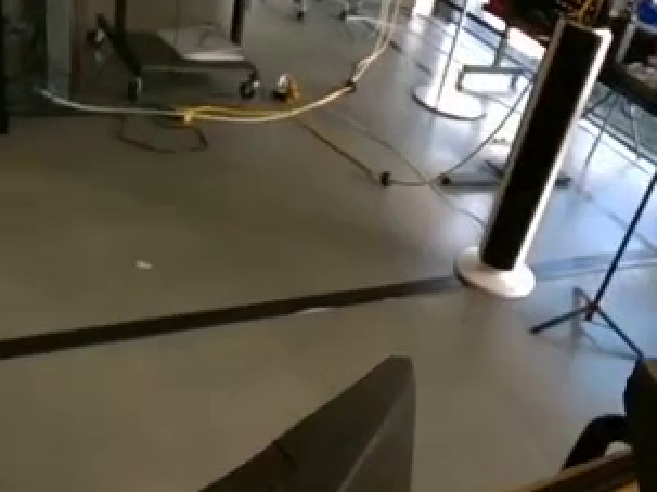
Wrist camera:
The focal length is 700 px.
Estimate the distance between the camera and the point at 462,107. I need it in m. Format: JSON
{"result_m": 4.12}

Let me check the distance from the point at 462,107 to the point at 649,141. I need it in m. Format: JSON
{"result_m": 1.14}

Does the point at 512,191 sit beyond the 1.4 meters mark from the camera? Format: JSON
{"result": true}

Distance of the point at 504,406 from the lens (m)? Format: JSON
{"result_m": 2.04}

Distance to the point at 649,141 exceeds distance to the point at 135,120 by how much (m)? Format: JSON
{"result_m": 0.81}

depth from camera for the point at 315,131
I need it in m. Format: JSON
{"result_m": 3.43}

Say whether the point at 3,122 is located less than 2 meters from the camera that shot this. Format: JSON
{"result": false}

